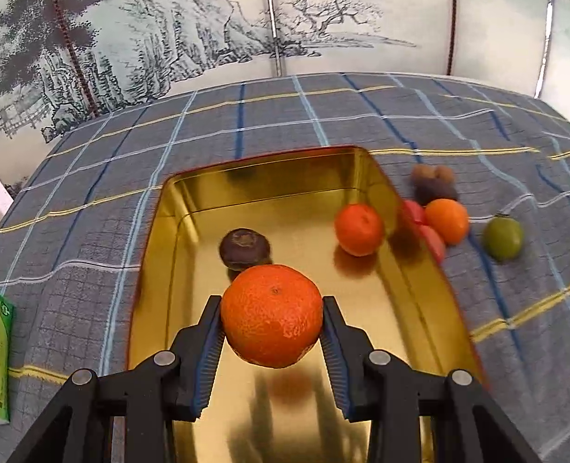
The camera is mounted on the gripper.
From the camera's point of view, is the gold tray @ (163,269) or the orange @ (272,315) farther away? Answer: the gold tray
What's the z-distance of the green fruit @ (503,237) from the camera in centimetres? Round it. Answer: 18cm
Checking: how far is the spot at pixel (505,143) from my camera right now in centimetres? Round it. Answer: 32cm
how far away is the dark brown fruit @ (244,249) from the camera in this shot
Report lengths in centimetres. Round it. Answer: 20cm
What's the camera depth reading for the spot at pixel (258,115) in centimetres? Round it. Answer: 41cm
